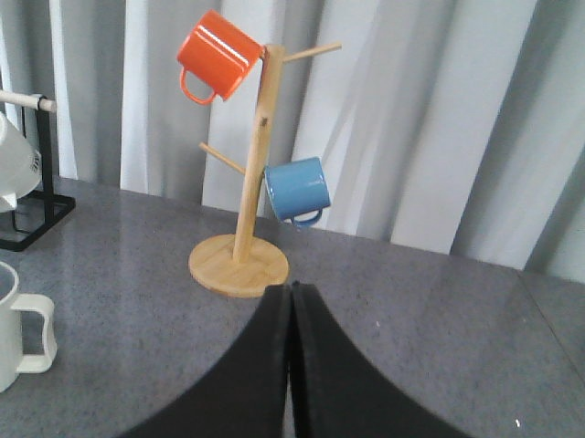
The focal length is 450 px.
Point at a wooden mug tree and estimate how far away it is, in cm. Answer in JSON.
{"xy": [247, 182], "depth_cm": 53.4}
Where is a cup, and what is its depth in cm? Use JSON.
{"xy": [14, 324], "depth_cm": 36.2}
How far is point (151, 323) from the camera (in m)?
0.48
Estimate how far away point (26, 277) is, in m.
0.51
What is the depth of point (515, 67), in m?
0.59
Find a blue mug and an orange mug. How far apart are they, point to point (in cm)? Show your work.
Blue mug: at (297, 190), depth ≈ 51.8 cm
Orange mug: at (215, 57), depth ≈ 45.3 cm
Difference in the image plane ≈ 15.6 cm
Depth difference = 51.8 − 45.3 = 6.5 cm
Distance = √(difference in the image plane² + depth difference²) = √(15.6² + 6.5²) = 16.9 cm
